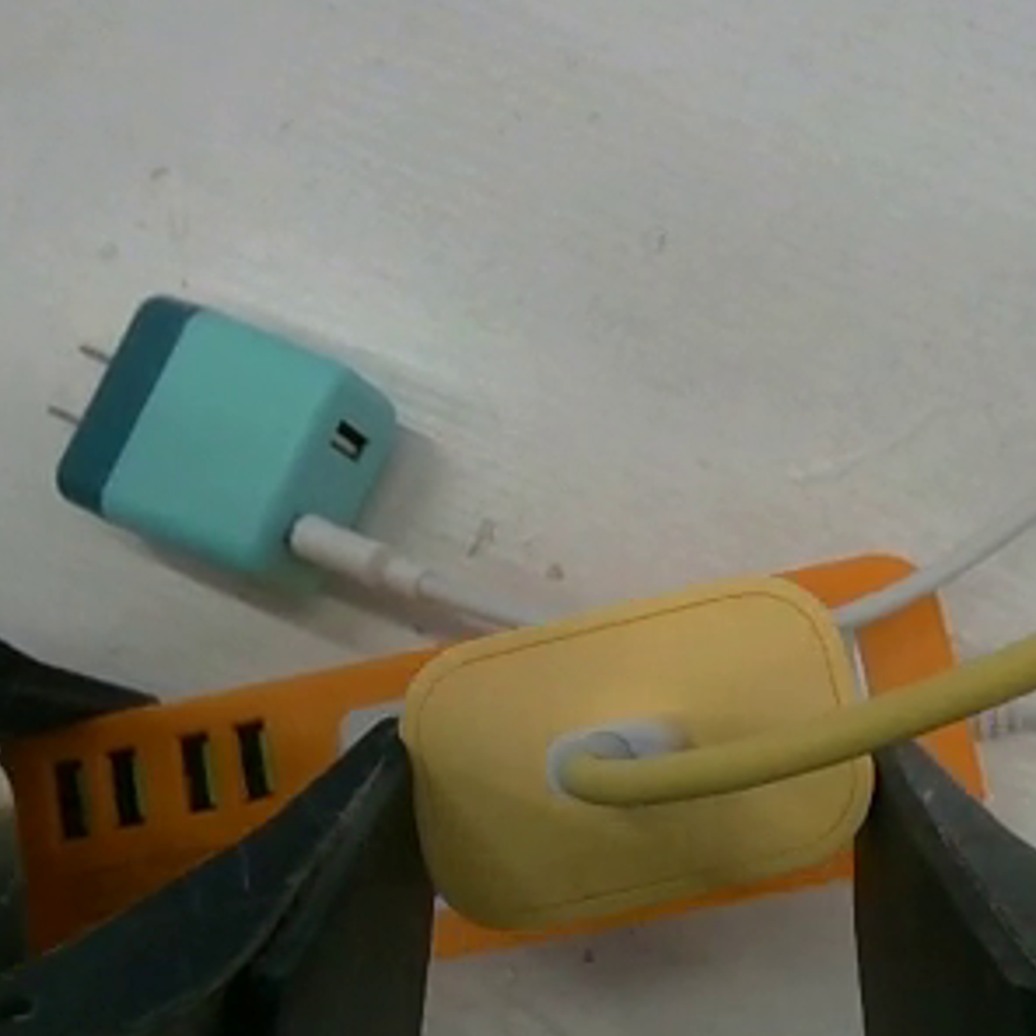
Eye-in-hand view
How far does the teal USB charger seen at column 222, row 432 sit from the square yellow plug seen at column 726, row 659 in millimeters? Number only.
128
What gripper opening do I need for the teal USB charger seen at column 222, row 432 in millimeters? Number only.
49
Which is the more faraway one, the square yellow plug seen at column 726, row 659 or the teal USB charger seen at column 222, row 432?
teal USB charger
